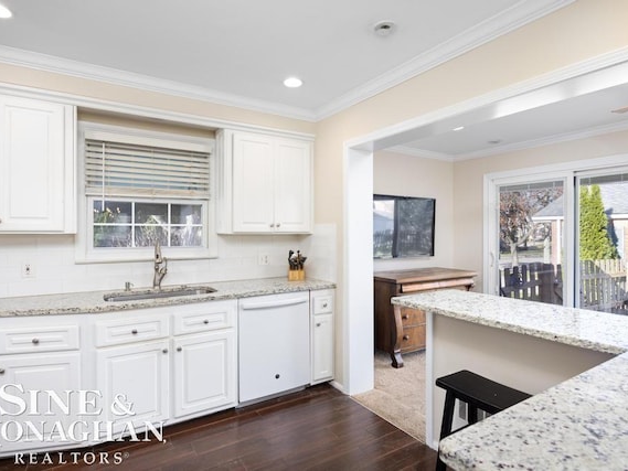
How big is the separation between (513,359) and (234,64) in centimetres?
257

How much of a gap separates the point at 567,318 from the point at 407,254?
301 centimetres

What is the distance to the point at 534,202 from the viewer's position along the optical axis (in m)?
4.47

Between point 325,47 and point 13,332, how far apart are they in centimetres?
262

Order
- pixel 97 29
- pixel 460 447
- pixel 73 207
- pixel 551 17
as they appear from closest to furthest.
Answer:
1. pixel 460 447
2. pixel 551 17
3. pixel 97 29
4. pixel 73 207

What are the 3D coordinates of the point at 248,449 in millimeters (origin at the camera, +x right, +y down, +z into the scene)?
(-421, 1389, 2355)

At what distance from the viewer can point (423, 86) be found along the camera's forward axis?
249 centimetres

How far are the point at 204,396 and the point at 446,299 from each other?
6.17 ft

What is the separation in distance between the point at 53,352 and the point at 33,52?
6.46 ft

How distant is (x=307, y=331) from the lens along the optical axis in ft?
10.5

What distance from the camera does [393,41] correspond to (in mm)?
2280

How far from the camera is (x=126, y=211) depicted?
122 inches

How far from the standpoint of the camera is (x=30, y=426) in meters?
2.21

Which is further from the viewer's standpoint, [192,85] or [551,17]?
[192,85]

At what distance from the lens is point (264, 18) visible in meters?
2.05

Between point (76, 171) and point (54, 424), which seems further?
point (76, 171)

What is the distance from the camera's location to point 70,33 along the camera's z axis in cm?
220

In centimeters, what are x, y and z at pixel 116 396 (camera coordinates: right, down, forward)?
(-130, 106, 240)

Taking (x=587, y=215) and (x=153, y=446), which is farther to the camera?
(x=587, y=215)

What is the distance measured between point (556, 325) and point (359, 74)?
2.12 meters

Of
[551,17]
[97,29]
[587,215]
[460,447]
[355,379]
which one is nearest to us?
[460,447]

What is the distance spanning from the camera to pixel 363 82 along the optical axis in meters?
2.89

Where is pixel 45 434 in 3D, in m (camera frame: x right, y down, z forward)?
(-1.65, 1.22, 2.24)
